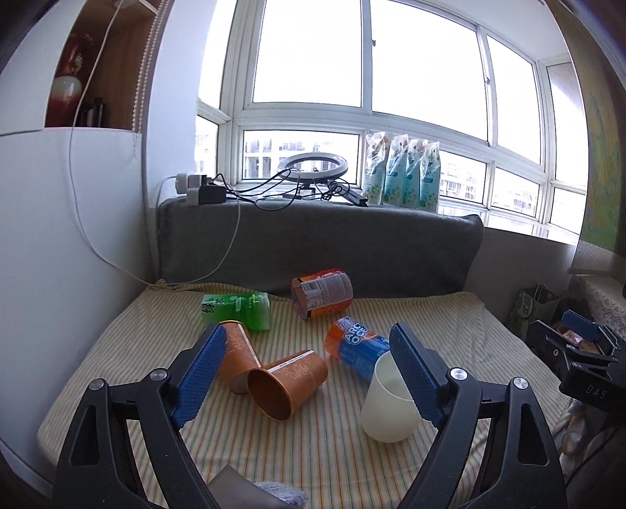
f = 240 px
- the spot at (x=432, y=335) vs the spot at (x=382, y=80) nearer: spot at (x=432, y=335)
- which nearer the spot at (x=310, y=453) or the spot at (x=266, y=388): spot at (x=310, y=453)
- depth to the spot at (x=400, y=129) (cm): 112
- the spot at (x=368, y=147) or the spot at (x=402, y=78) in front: spot at (x=368, y=147)
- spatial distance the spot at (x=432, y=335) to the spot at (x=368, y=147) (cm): 58
